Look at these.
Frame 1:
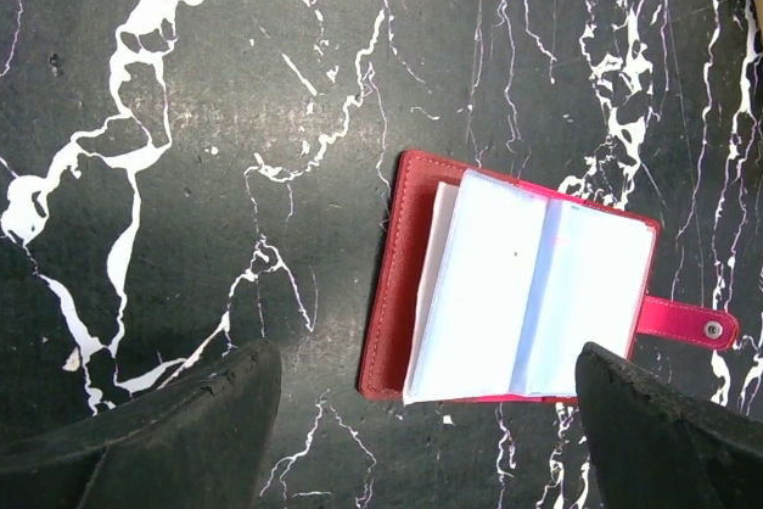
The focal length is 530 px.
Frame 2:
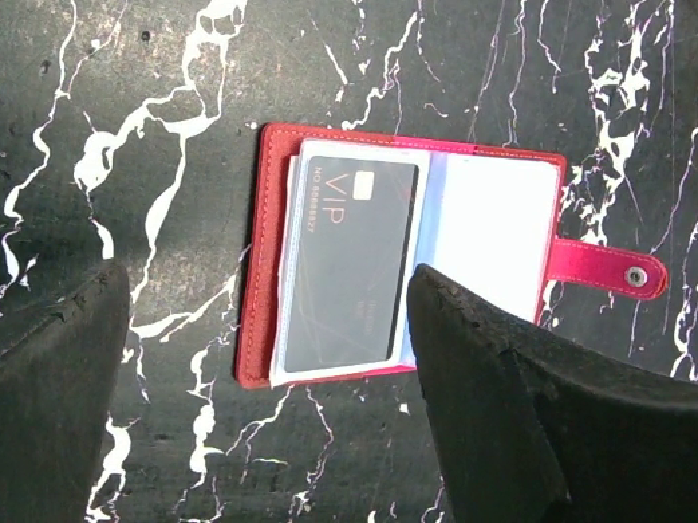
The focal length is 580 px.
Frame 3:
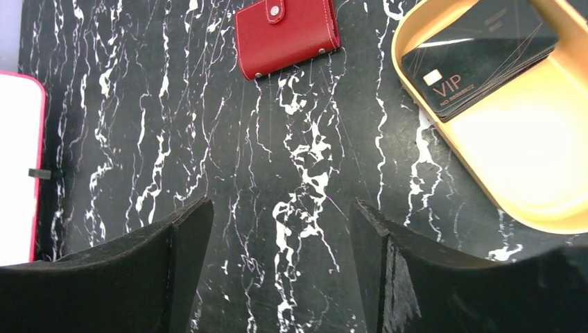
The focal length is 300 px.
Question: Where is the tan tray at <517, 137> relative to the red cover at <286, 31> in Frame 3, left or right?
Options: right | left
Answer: right

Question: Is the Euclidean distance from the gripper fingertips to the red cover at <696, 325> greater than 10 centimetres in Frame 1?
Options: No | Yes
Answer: Yes

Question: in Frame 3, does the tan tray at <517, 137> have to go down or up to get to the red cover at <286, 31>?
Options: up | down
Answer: up

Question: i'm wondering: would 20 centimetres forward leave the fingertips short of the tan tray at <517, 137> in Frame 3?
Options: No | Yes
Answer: No

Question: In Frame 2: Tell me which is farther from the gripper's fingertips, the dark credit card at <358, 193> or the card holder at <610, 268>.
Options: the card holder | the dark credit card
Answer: the card holder

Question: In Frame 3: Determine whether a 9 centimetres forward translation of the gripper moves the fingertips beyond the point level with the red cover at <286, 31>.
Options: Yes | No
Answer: No

